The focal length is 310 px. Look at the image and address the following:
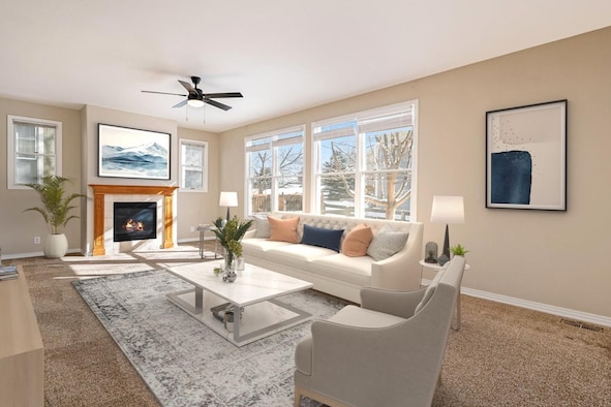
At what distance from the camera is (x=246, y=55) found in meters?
3.66

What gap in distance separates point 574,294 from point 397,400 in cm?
287

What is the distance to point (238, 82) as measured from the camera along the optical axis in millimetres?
4531

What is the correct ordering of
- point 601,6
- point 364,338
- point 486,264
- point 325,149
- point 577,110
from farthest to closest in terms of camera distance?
point 325,149 → point 486,264 → point 577,110 → point 601,6 → point 364,338

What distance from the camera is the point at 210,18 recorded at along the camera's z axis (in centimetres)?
288

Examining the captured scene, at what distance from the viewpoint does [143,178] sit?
654cm

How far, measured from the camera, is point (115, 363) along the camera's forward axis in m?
2.25

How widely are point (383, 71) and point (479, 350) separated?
331 cm

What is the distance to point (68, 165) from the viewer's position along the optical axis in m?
6.07

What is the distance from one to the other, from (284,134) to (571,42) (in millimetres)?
4413

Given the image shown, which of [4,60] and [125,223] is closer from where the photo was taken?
[4,60]

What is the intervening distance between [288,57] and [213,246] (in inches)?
184

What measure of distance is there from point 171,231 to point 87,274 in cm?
240

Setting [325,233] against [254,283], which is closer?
[254,283]

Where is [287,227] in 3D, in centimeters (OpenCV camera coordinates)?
(-27, 38, 488)

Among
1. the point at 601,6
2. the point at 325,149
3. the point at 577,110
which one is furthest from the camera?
the point at 325,149

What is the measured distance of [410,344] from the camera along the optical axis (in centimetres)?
142

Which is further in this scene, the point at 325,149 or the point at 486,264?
the point at 325,149

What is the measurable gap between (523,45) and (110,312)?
16.7 ft

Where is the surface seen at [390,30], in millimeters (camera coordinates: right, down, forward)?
(825, -1684, 3061)

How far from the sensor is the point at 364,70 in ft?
13.3

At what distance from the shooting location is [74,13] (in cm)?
283

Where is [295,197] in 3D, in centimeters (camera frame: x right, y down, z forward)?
(-20, -11, 614)
